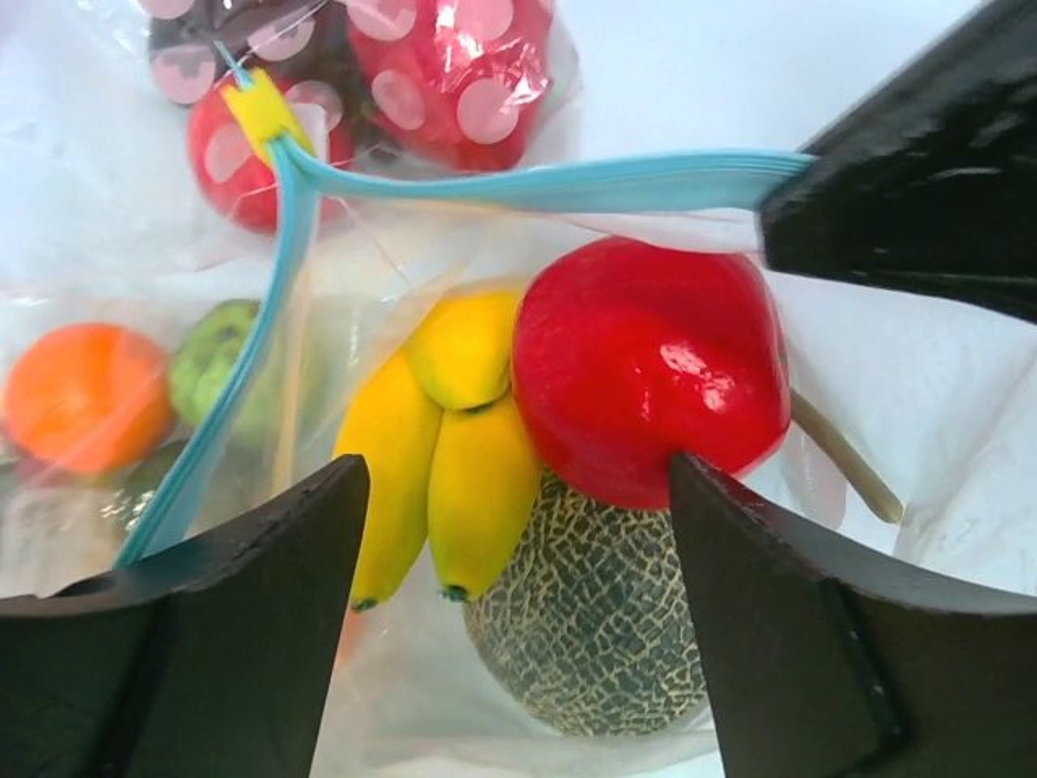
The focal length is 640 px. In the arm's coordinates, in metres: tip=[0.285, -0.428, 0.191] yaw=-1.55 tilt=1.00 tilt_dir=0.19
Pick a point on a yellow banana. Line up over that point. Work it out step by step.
Yellow banana: pixel (488, 469)
Where the gripper would land: (538, 459)
Offset right in the picture ≈ -0.013 m
Offset up in the picture ≈ -0.003 m
Picture right, in the arm's axes = (cos(yaw), sin(yaw)) = (cos(-1.55), sin(-1.55)) = (0.021, -1.000)
Picture up, in the arm's axes = (-sin(yaw), cos(yaw)) = (1.000, 0.021)
Move = offset right · picture right + offset up · picture up = -0.013 · (0.021, -1.000) + (-0.003) · (1.000, 0.021) = (-0.003, 0.013) m
New position = tip + move = (0.285, -0.428) + (-0.003, 0.013) = (0.282, -0.415) m
Length of the move = √((-0.003)² + 0.013²) = 0.013 m
Lined up to begin with (within 0.02 m)? 0.013 < 0.02, so yes
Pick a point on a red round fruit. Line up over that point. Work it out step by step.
Red round fruit: pixel (650, 349)
Where the gripper would land: (538, 459)
Offset right in the picture ≈ 0.032 m
Offset up in the picture ≈ 0.023 m
Picture right, in the arm's axes = (cos(yaw), sin(yaw)) = (cos(-1.55), sin(-1.55)) = (0.021, -1.000)
Picture up, in the arm's axes = (-sin(yaw), cos(yaw)) = (1.000, 0.021)
Move = offset right · picture right + offset up · picture up = 0.032 · (0.021, -1.000) + 0.023 · (1.000, 0.021) = (0.024, -0.032) m
New position = tip + move = (0.285, -0.428) + (0.024, -0.032) = (0.309, -0.460) m
Length of the move = √(0.024² + (-0.032)²) = 0.040 m
Lined up to begin with (within 0.02 m)? 0.040 ≥ 0.02, so no
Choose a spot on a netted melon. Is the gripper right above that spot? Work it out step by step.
Netted melon: pixel (580, 631)
Where the gripper would land: (538, 459)
Offset right in the picture ≈ 0.007 m
Offset up in the picture ≈ -0.052 m
Picture right, in the arm's axes = (cos(yaw), sin(yaw)) = (cos(-1.55), sin(-1.55)) = (0.021, -1.000)
Picture up, in the arm's axes = (-sin(yaw), cos(yaw)) = (1.000, 0.021)
Move = offset right · picture right + offset up · picture up = 0.007 · (0.021, -1.000) + (-0.052) · (1.000, 0.021) = (-0.052, -0.008) m
New position = tip + move = (0.285, -0.428) + (-0.052, -0.008) = (0.233, -0.436) m
Length of the move = √((-0.052)² + (-0.008)²) = 0.053 m
Lined up (within 0.02 m)? 0.053 ≥ 0.02, so no
